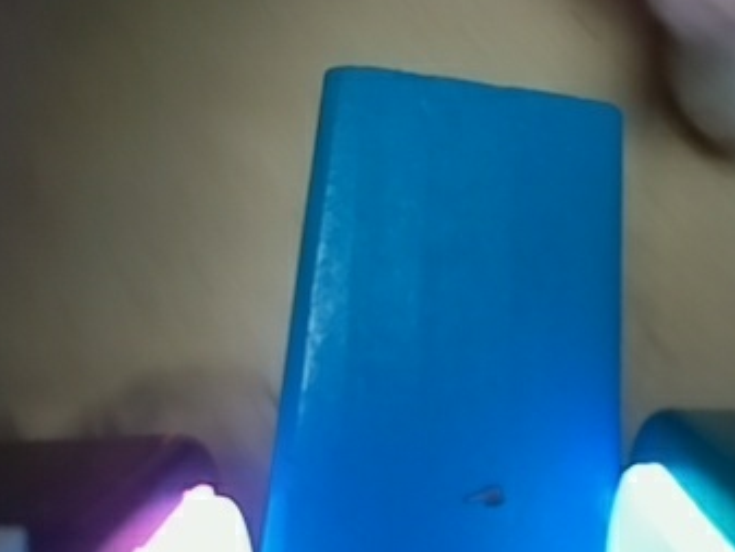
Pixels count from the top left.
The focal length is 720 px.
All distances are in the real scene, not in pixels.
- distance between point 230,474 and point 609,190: 5 cm
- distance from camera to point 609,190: 8 cm
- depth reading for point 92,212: 9 cm
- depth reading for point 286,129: 9 cm
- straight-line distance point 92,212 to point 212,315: 2 cm
